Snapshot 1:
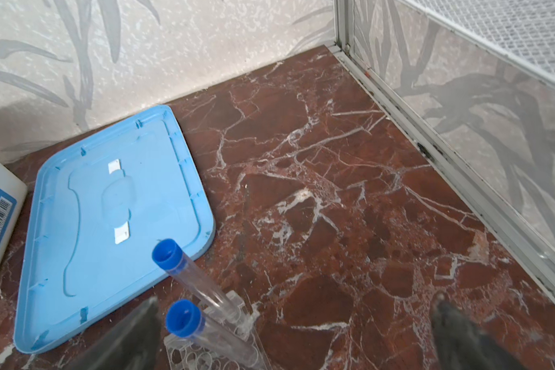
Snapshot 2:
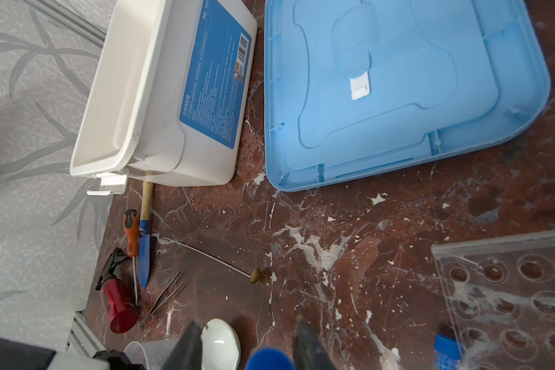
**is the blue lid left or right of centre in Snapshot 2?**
right

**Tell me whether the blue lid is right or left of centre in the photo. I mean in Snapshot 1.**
left

